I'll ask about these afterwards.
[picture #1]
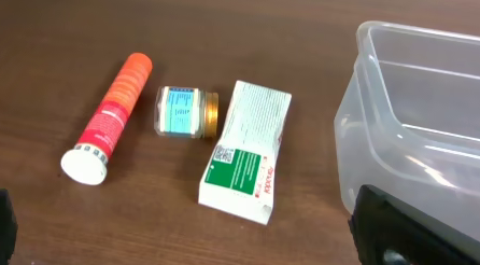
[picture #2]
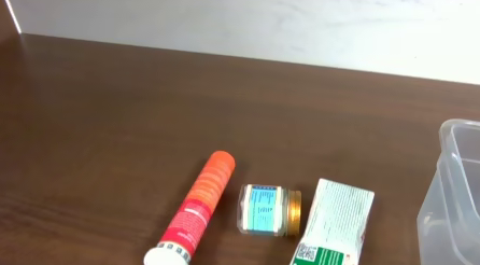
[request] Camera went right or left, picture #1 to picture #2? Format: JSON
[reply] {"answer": "left"}
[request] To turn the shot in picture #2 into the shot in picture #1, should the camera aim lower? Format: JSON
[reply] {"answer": "yes"}
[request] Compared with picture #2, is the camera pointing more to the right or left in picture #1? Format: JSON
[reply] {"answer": "right"}
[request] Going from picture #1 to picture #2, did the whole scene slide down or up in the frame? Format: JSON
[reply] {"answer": "down"}
